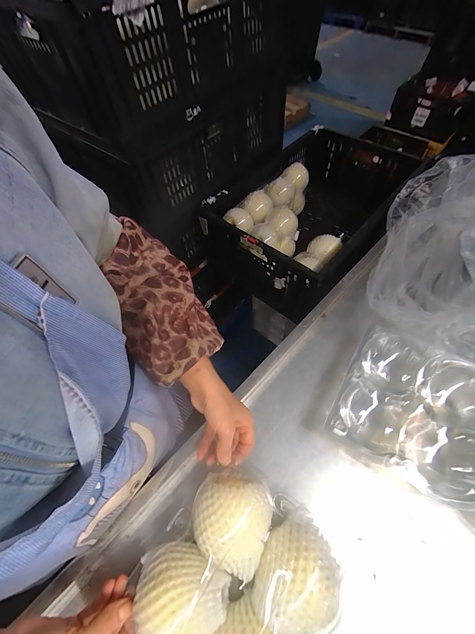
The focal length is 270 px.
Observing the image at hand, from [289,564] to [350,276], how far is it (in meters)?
0.453

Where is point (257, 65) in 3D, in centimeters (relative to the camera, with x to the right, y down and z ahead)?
(5.0, -62.1, 66.1)

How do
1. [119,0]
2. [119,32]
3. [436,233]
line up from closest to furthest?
[119,0]
[119,32]
[436,233]

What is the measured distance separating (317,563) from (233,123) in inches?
34.64

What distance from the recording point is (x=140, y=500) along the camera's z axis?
36.6 cm

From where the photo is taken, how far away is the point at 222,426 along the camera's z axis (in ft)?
1.056

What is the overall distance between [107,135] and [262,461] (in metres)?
0.655

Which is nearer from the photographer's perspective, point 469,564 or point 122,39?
point 469,564

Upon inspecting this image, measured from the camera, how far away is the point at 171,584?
263mm

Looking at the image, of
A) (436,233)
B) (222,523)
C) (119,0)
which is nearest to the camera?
(222,523)

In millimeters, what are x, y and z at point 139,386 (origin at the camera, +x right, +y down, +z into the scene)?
(-128, 90, 348)

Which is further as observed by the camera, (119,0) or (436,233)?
(436,233)

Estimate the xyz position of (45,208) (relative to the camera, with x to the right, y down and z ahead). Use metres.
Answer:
(-0.127, -0.072, 0.177)

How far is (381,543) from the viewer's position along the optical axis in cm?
33.9

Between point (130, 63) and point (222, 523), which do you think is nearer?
point (222, 523)

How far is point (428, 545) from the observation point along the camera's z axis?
33.7 centimetres

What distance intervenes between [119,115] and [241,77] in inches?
13.41

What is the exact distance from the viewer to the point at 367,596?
31.3cm

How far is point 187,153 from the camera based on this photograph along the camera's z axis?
64.3 centimetres

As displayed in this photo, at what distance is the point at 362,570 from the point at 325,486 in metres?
0.093

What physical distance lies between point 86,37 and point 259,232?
46.3cm

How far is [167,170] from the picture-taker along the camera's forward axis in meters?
0.635

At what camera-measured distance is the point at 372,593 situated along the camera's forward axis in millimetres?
314
